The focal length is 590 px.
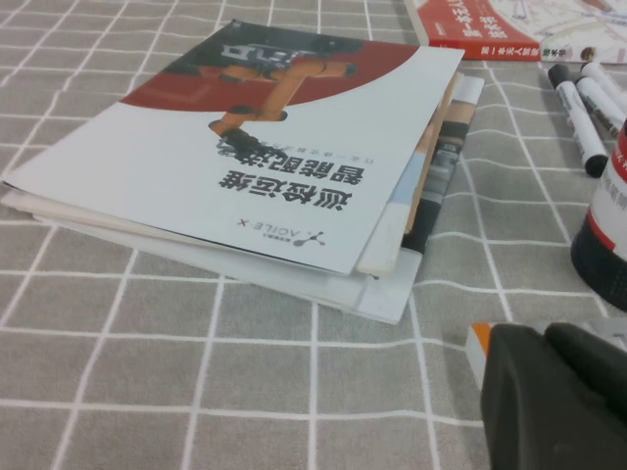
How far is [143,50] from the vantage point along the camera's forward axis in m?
0.511

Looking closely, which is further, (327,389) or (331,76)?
(331,76)

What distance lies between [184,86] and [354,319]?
245mm

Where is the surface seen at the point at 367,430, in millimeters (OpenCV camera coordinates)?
(24, 76, 240)

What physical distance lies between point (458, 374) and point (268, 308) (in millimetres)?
93

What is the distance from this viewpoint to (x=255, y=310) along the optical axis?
0.944 feet

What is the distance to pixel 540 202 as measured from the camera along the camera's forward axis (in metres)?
0.364

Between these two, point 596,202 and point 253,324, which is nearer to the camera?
point 253,324

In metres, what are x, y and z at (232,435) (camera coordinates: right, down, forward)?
(-0.030, 0.077, 0.238)

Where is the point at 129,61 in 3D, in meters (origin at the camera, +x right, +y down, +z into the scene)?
(-0.147, -0.151, 0.495)

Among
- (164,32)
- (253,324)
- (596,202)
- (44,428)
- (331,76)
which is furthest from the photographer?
(164,32)

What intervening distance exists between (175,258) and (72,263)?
0.174ft

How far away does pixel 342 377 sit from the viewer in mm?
259

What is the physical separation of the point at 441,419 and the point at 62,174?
0.252 metres

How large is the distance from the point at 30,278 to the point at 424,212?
0.705 feet

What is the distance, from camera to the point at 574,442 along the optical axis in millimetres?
69

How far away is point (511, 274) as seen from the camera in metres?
0.314

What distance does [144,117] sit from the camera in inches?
15.84

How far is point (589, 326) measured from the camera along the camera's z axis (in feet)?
0.865

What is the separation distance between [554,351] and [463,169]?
0.987 feet

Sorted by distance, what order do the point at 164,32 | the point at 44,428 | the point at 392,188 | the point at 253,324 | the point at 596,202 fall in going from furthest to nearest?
1. the point at 164,32
2. the point at 392,188
3. the point at 596,202
4. the point at 253,324
5. the point at 44,428

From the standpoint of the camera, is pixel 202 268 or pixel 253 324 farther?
pixel 202 268

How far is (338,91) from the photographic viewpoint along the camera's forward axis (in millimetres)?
435
